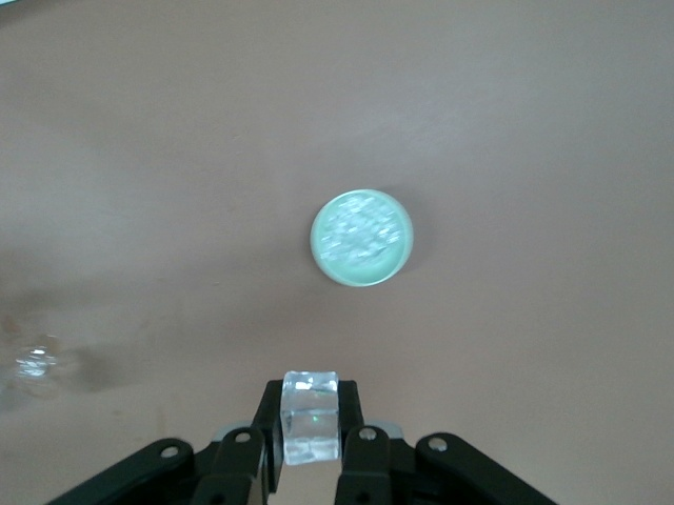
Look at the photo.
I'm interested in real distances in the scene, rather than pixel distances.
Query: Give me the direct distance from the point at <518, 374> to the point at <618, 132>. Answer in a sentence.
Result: I get 38.9 centimetres.
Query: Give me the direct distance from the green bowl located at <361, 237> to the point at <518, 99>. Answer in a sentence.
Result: I get 29.6 centimetres.
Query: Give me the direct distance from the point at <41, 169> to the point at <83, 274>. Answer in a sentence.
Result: I get 17.2 centimetres.
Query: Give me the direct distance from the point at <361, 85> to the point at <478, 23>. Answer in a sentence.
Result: I get 18.0 centimetres.
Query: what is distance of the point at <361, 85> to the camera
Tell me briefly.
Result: 58.0 centimetres or so.
